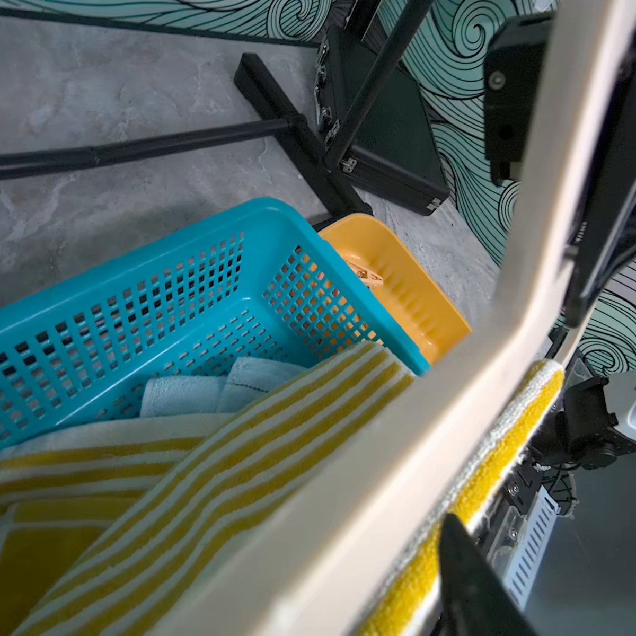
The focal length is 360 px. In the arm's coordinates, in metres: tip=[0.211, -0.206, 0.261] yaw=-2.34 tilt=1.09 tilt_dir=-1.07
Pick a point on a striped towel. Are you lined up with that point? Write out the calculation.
Striped towel: pixel (182, 528)
Going straight down, the gripper lands at: (206, 546)
Error right in the picture ≈ -0.030 m
Error up in the picture ≈ 0.007 m
Picture right, in the arm's axes = (cos(yaw), sin(yaw)) = (cos(-2.34), sin(-2.34)) = (-0.696, -0.718)
Picture up, in the arm's axes = (-sin(yaw), cos(yaw)) = (0.718, -0.696)
Move = error right × picture right + error up × picture up = -0.030 × (-0.696, -0.718) + 0.007 × (0.718, -0.696) = (0.026, 0.017) m
New position = tip + move = (0.211, -0.206) + (0.026, 0.017) = (0.237, -0.189) m
Distance to move = √(0.026² + 0.017²) = 0.031 m
Lined up (within 0.02 m)? 0.031 ≥ 0.02, so no
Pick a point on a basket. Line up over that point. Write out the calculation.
Basket: pixel (241, 285)
Going straight down, the gripper lands at: (206, 546)
Error right in the picture ≈ -0.016 m (measured parallel to the ground, though from here the point appears right of the landing spot)
Error up in the picture ≈ 0.221 m
Picture right, in the arm's axes = (cos(yaw), sin(yaw)) = (cos(-2.34), sin(-2.34)) = (-0.696, -0.718)
Picture up, in the arm's axes = (-sin(yaw), cos(yaw)) = (0.718, -0.696)
Move = error right × picture right + error up × picture up = -0.016 × (-0.696, -0.718) + 0.221 × (0.718, -0.696) = (0.170, -0.142) m
New position = tip + move = (0.211, -0.206) + (0.170, -0.142) = (0.381, -0.348) m
Distance to move = √(0.170² + (-0.142)²) = 0.222 m
Lined up before moving (within 0.02 m)? 0.222 ≥ 0.02, so no
